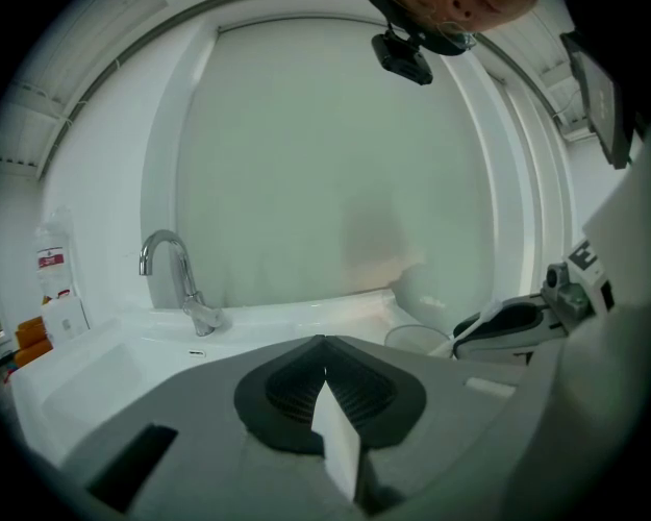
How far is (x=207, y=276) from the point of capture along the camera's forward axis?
1.645 ft

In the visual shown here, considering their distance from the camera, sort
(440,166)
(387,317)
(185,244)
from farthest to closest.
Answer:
(440,166) → (185,244) → (387,317)

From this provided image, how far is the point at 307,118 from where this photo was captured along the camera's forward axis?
475 millimetres

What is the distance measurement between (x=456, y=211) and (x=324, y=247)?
0.621 metres

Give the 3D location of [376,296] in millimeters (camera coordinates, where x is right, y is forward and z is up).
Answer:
(139, 411, -98)

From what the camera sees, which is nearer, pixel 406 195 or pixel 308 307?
pixel 308 307

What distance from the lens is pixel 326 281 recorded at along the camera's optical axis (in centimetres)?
54.1

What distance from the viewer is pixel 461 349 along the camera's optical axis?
105mm

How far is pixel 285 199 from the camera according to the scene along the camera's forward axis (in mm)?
503

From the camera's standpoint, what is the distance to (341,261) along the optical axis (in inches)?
21.22

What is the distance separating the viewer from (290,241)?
517 mm

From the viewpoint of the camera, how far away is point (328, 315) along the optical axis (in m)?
0.389

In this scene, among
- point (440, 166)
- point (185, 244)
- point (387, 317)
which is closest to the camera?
point (387, 317)

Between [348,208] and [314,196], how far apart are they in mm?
125

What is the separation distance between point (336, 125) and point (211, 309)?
71.7cm

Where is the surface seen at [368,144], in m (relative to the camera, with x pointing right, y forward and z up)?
(0.161, 0.506, 0.440)

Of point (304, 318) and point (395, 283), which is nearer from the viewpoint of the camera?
point (304, 318)

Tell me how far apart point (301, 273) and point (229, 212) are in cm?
33.5

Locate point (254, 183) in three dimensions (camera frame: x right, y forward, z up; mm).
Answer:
(-245, 487, 266)

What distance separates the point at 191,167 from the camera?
1.484 feet

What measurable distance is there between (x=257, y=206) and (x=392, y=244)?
49.5 centimetres

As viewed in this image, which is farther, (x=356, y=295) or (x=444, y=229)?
(x=444, y=229)

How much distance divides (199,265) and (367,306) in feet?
1.962
